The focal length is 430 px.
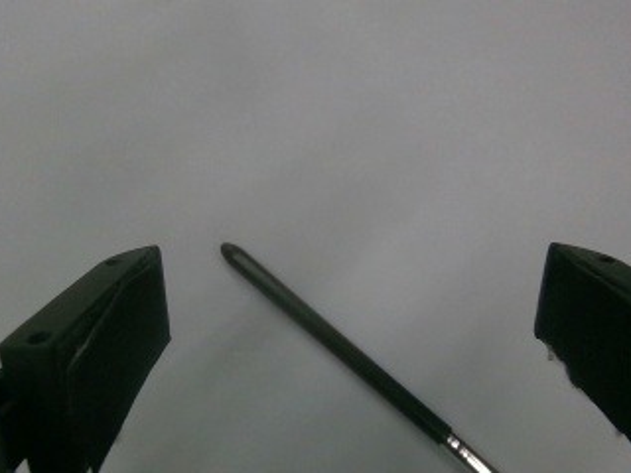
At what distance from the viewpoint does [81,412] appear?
0.063 m

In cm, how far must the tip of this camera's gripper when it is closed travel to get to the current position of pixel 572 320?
5.2

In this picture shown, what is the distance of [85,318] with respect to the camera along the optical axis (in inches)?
2.62

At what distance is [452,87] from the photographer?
0.199m

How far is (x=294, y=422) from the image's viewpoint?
14.7 cm

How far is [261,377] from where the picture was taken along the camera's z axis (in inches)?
5.89

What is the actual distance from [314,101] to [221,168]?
51 mm

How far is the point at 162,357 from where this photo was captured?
14.6 cm

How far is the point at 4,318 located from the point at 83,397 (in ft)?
0.345

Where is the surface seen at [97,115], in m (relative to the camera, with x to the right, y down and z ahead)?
(-0.087, -0.048, 0.168)

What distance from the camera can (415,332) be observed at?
0.163m

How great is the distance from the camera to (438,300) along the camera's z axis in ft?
0.550

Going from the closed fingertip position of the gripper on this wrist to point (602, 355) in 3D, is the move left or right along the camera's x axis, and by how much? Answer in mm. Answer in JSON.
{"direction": "right", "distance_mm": 44}

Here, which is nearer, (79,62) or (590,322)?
(590,322)

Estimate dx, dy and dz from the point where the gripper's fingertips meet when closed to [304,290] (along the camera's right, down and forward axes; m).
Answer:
(-0.012, 0.013, 0.047)

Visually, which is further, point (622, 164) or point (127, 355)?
point (622, 164)

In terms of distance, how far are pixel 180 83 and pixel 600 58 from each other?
20.9 cm

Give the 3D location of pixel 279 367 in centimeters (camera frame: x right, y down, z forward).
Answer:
(-1.3, 4.6, 15.1)

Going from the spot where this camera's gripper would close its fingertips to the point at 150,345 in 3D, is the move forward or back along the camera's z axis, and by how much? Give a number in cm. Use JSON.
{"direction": "back", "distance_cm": 2.7}

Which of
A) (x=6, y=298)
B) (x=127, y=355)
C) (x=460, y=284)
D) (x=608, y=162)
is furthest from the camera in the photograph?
(x=608, y=162)

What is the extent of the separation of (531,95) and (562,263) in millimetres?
147

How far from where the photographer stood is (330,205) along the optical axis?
0.172 m

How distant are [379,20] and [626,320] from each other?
0.178 metres

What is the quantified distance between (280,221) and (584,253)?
105 millimetres

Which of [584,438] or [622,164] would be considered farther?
[622,164]

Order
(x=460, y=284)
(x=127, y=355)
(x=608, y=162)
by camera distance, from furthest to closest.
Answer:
(x=608, y=162)
(x=460, y=284)
(x=127, y=355)

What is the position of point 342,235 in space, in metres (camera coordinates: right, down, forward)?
(0.010, 0.000, 0.169)
